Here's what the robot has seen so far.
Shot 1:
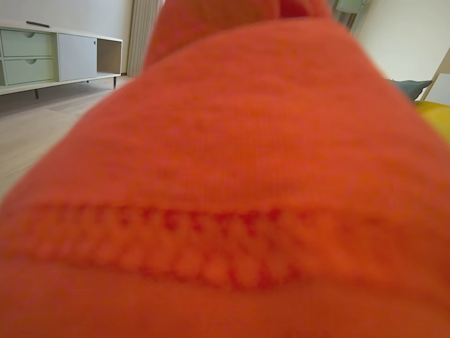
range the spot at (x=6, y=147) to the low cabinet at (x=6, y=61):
0.50 m
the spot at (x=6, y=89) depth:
1.19 m
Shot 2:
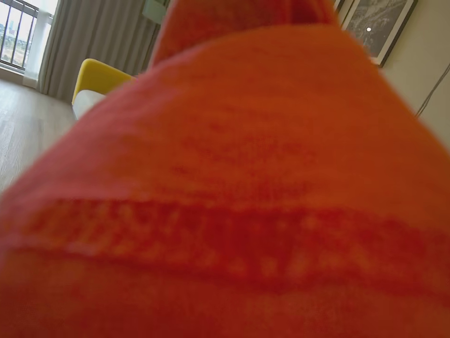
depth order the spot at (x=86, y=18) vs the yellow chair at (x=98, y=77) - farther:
The spot at (x=86, y=18)
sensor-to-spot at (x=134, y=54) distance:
3.52 m
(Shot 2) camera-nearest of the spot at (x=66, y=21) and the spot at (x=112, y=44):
The spot at (x=66, y=21)
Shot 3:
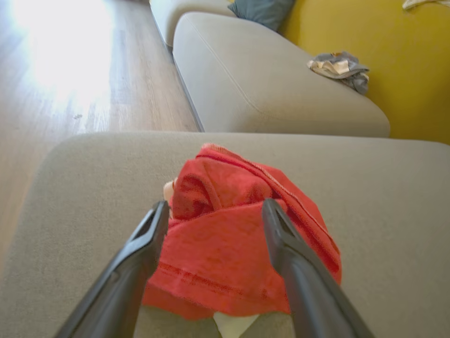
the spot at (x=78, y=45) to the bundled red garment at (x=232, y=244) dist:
1.84 m
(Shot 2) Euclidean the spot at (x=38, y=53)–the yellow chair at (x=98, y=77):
1.18 m
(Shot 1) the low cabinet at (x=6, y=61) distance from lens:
1.15 m
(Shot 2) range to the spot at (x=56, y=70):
2.97 m
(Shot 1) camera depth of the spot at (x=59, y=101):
1.76 m
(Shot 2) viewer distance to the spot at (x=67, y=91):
3.12 m
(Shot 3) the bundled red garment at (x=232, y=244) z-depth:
0.16 m
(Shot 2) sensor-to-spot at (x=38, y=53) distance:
2.89 m
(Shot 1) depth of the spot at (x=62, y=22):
1.90 m
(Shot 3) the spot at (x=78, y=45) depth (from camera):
1.46 m
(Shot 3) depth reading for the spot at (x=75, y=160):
0.33 m
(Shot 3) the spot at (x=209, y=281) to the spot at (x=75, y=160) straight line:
0.28 m
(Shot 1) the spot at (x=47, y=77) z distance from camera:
1.48 m
